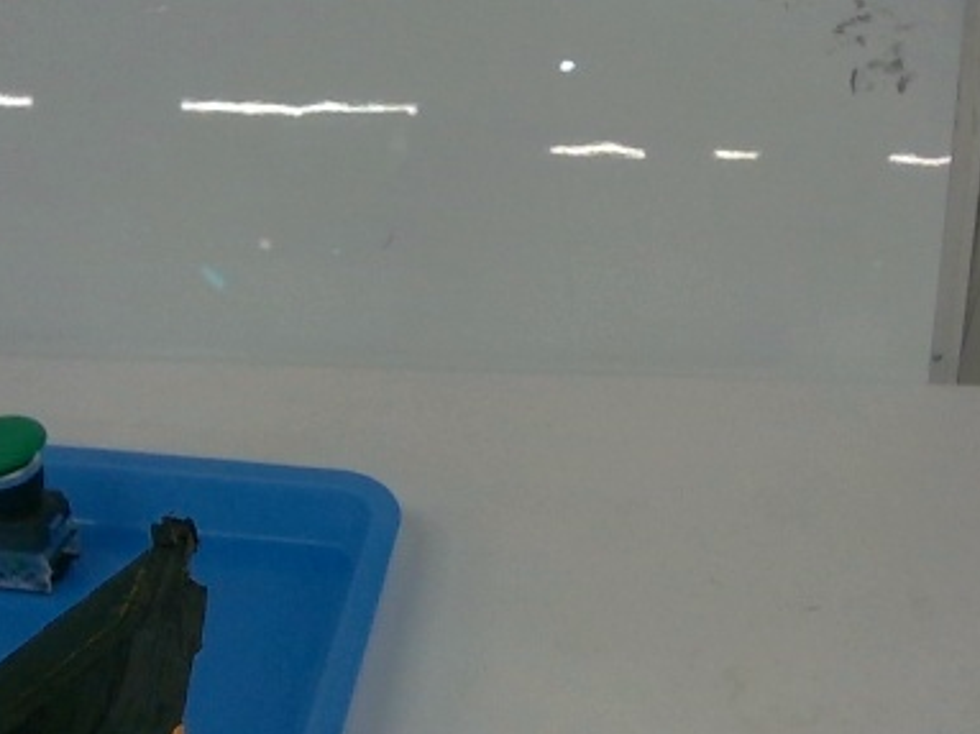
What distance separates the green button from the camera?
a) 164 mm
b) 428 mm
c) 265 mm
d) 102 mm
b)
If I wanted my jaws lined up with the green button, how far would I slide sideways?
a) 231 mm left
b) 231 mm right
a)
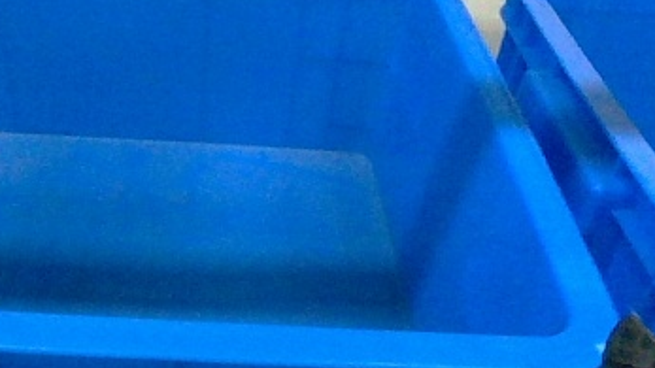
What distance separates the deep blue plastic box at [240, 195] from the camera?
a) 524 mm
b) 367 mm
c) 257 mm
a)
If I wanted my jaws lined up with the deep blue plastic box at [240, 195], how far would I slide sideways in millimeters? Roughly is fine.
5 mm left
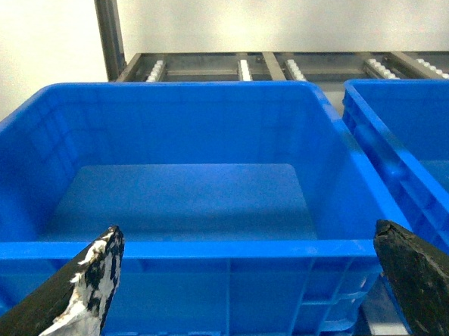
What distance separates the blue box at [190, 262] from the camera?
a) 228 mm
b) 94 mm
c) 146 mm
a)
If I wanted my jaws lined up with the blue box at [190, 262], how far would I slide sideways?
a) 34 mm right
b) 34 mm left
b)
